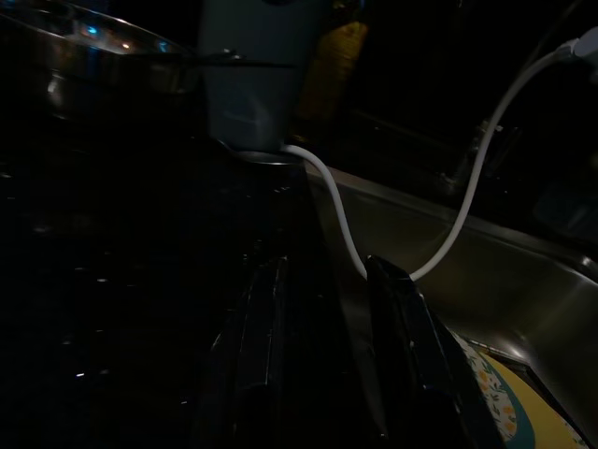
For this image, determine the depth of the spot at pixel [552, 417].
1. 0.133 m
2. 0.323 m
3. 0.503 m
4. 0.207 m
3.
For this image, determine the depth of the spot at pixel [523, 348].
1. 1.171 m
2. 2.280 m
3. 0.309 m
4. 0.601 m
4.
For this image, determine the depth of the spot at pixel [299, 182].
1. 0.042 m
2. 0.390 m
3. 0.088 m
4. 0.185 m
2.
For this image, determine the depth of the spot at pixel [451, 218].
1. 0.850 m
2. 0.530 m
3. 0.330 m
2.
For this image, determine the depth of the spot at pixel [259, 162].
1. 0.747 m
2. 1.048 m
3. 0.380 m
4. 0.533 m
3.
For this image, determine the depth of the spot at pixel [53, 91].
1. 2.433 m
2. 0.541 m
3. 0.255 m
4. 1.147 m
3.
